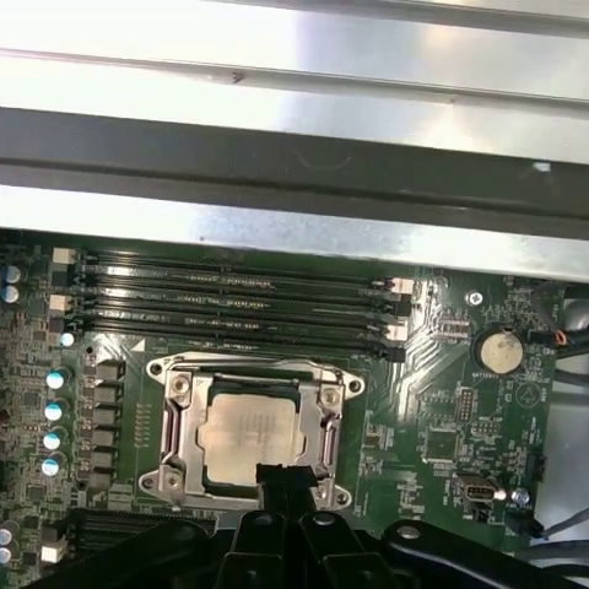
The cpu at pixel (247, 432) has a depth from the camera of two hundred twenty-seven millimetres.
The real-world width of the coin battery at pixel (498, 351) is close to twenty-four millimetres.
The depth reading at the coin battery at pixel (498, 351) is two hundred twenty-nine millimetres.
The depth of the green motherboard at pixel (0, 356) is two hundred thirty-one millimetres.
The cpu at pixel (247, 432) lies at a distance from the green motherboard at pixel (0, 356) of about one hundred twenty-three millimetres.
